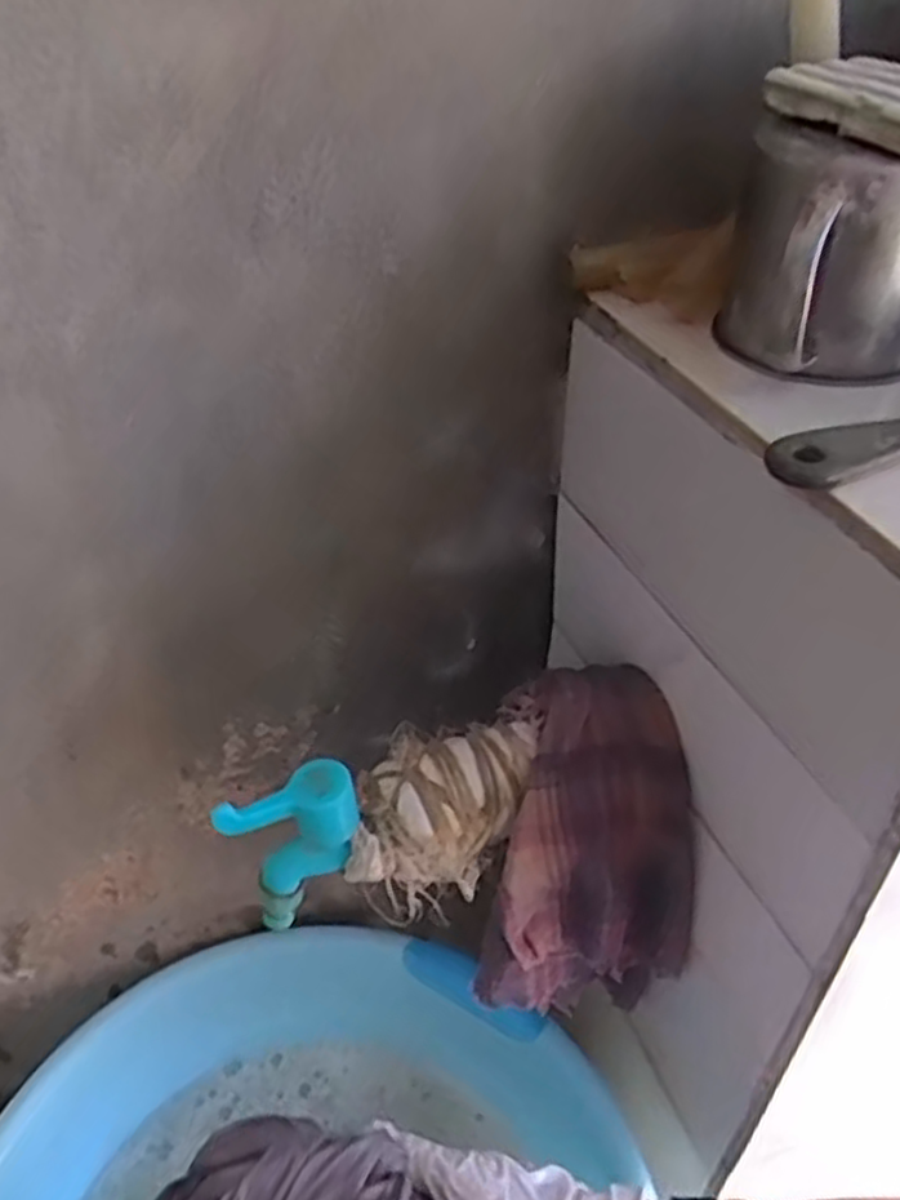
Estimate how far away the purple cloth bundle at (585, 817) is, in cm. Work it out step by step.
Edges: (596, 666), (563, 1011)
Actual size ≈ 19.3 cm
Size in the image = √((596 − 563)² + (1011 − 666)²) = 347 px
Focal length ≈ 920 px
Distance from the camera = focal length × actual size ÷ size in the image = 920 × 19.3 ÷ 347 = 51.2 cm
